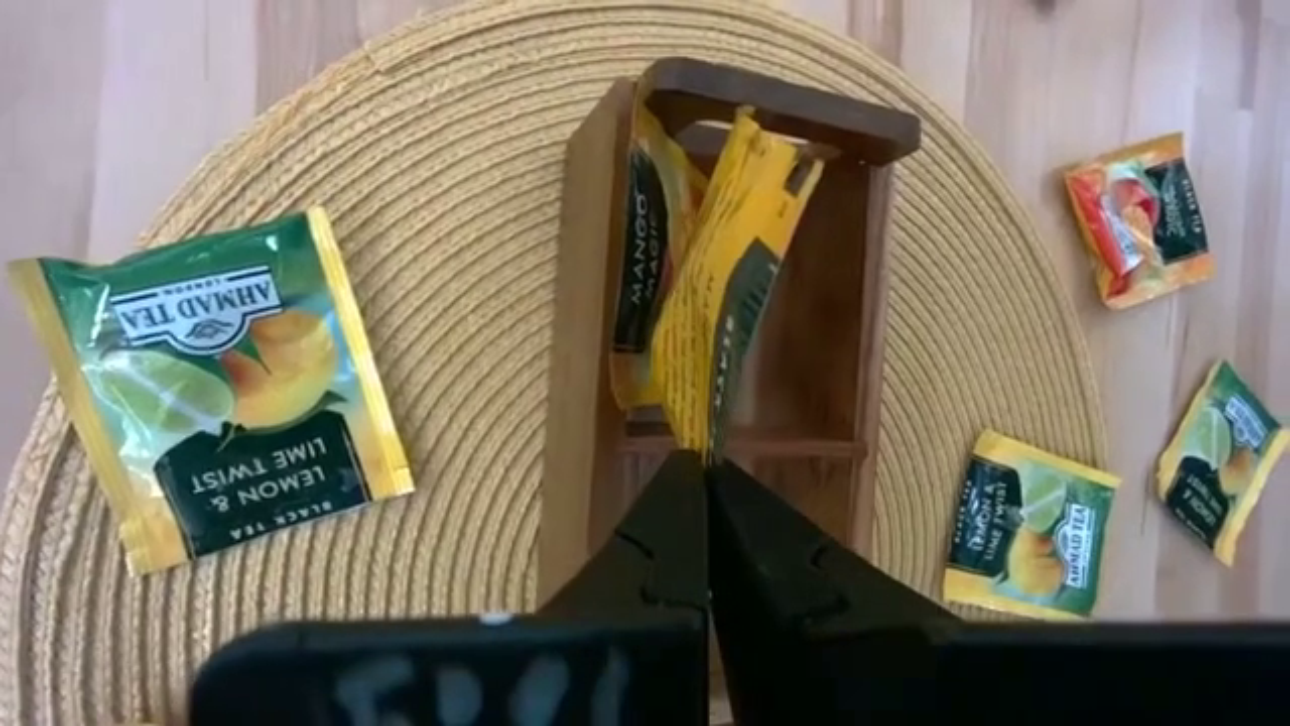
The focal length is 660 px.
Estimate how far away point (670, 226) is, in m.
0.146
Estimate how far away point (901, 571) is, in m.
0.237
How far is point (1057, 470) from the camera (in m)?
0.259
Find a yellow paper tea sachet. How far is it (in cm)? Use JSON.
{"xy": [1224, 450], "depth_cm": 29.9}
